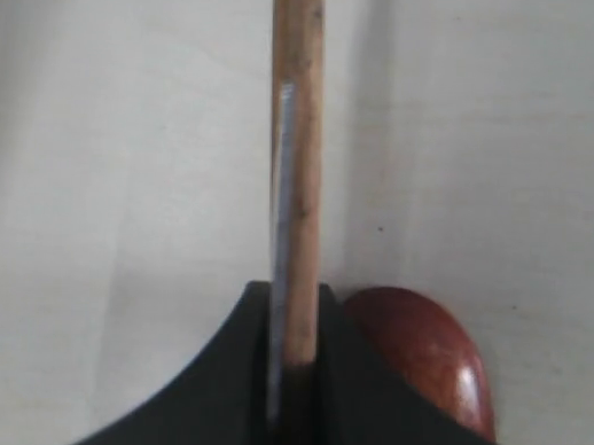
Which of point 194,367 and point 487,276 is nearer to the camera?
point 194,367

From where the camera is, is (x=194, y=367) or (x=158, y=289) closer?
(x=194, y=367)

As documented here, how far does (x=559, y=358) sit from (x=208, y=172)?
9.0 cm

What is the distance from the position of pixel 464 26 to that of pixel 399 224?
0.05 meters

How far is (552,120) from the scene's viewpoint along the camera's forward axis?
12.7cm

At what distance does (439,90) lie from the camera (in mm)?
128

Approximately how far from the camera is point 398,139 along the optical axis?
0.427 ft

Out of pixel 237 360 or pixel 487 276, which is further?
pixel 487 276

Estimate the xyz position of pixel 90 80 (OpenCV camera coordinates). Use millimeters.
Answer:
(-51, -35, 136)

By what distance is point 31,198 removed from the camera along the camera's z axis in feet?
0.46

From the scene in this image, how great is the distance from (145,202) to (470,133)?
78 mm

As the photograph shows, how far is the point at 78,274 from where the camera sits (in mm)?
141

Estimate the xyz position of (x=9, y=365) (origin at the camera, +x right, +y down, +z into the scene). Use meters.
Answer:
(-0.073, 0.036, 0.145)

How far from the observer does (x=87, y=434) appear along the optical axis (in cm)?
14.5

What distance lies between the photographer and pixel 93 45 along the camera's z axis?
0.14 m

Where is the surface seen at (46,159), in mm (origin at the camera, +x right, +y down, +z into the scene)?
(-63, -16, 139)

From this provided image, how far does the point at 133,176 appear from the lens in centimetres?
13.7

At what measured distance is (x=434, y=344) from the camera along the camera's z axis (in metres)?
0.12

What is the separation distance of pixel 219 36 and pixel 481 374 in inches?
3.81

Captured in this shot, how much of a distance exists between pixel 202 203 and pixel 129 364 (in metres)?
0.04

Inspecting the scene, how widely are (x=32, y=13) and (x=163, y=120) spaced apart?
43 millimetres
